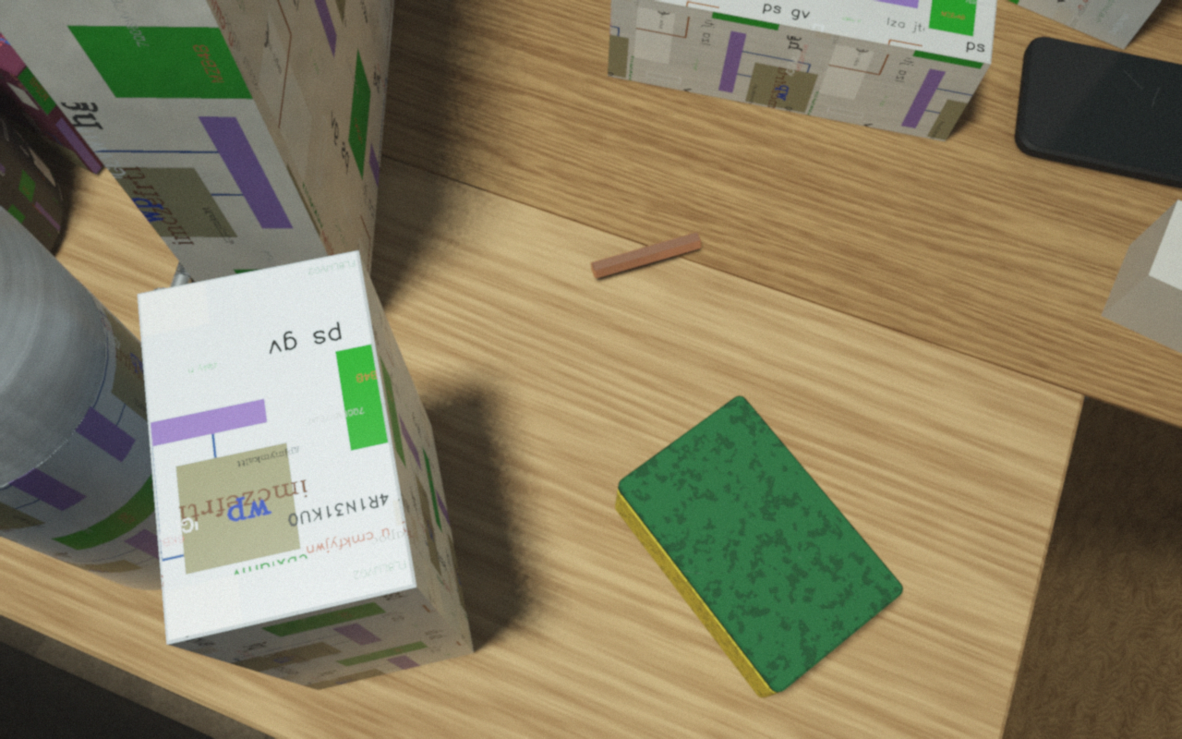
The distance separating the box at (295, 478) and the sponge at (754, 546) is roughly 7.4 inches.
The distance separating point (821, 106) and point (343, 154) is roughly 9.0 inches.
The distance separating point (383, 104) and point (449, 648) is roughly 10.3 inches.
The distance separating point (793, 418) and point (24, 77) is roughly 13.7 inches.
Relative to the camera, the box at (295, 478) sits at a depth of 10.5 inches.
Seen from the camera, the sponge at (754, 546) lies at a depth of 15.2 inches.
